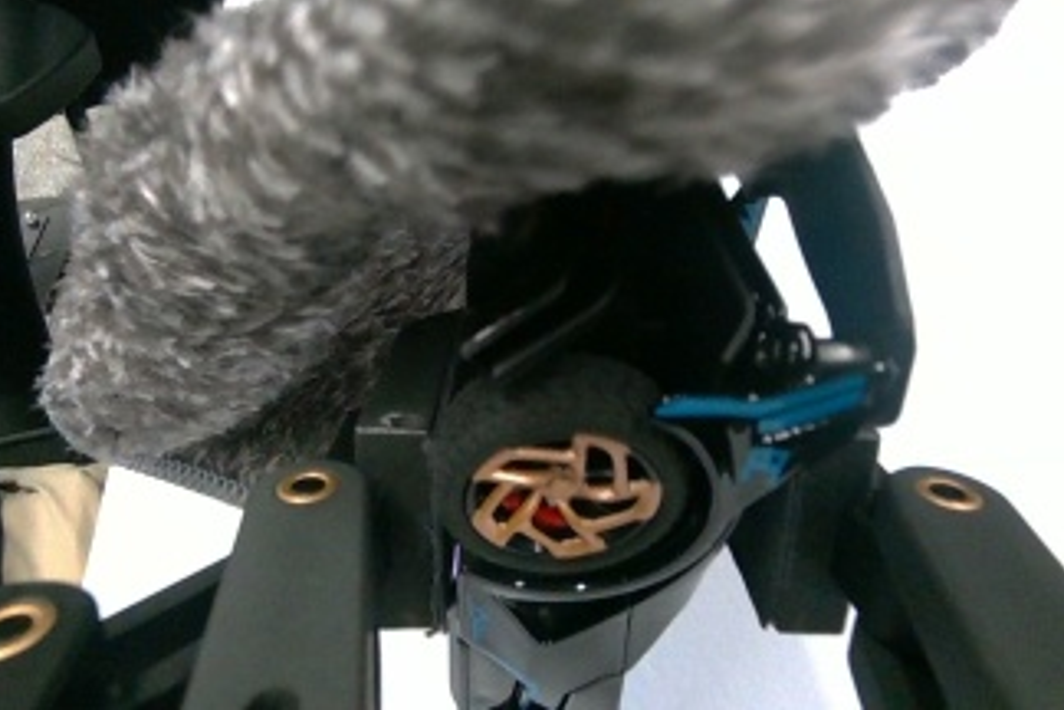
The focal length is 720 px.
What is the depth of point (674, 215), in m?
0.074
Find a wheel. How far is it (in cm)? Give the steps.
Location: (556, 465)
Edge pixels: (535, 378), (583, 573)
Apparent span = sqrt((583 - 535)^2 + (573 - 378)^2) = 201 px
Physical span: about 2.0 cm
Depth = focal length * physical span / apparent span = 720 * 2.0 / 201 = 7.2 cm
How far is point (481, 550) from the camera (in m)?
0.074
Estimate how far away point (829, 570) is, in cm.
7.1
